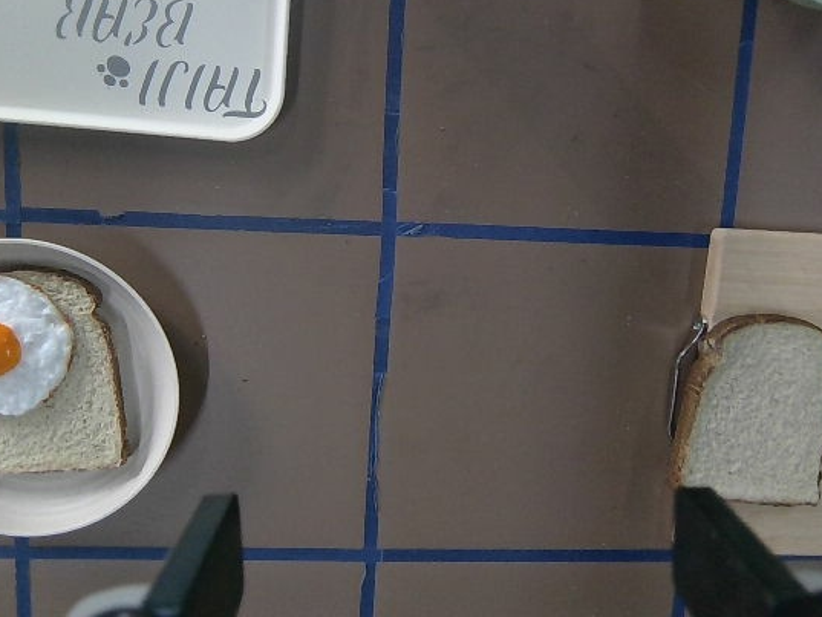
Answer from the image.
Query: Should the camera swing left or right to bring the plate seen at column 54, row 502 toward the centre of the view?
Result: left
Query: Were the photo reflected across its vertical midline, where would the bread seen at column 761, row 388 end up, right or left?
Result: left
